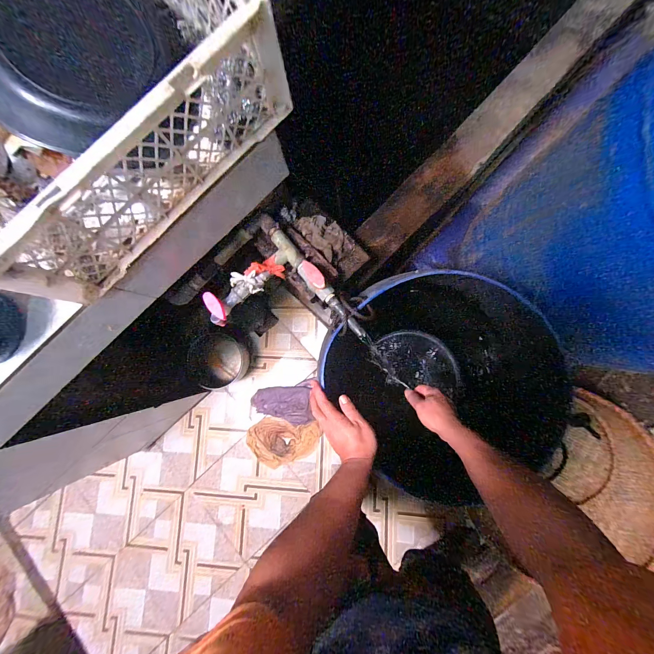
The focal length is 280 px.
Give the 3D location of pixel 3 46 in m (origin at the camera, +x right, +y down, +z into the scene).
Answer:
(-0.352, -0.305, 0.302)

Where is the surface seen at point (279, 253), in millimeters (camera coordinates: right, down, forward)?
(-91, -143, 535)

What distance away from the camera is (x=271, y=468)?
4.067 feet

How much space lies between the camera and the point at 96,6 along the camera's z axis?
32.5 centimetres

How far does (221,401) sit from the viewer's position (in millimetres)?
1267

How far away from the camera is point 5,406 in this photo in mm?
429

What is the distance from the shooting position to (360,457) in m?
0.452

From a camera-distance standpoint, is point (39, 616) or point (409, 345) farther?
point (39, 616)

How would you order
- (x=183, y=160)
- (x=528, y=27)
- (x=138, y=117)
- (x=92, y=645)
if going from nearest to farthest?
1. (x=138, y=117)
2. (x=183, y=160)
3. (x=528, y=27)
4. (x=92, y=645)

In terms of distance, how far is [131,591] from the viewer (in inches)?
46.25

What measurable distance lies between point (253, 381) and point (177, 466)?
0.503m

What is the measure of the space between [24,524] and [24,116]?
1.708m

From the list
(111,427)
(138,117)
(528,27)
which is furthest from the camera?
(111,427)

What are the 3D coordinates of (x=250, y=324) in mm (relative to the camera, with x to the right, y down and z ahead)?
(-353, -12, 1273)

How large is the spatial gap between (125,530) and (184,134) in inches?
64.10

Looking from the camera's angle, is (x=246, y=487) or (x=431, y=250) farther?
(x=246, y=487)

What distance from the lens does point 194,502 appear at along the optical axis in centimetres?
123.2

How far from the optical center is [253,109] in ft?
1.189

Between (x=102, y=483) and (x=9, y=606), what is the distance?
519 mm

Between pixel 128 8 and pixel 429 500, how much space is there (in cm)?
151.7

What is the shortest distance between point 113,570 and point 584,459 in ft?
6.118

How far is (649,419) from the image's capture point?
94.7 cm
